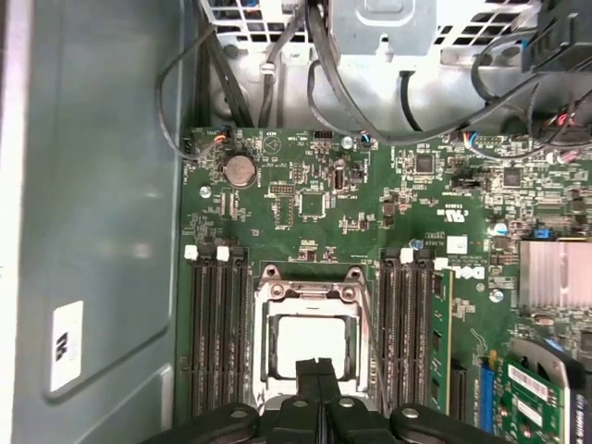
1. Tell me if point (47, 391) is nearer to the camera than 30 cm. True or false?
true
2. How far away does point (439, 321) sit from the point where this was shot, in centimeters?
approx. 22.0 cm
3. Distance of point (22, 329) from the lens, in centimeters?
approx. 10.3 cm
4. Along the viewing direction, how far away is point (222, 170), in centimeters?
approx. 24.4 cm
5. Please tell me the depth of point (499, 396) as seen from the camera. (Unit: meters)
approx. 0.219 m
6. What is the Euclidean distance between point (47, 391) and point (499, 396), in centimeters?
approx. 23.4 cm
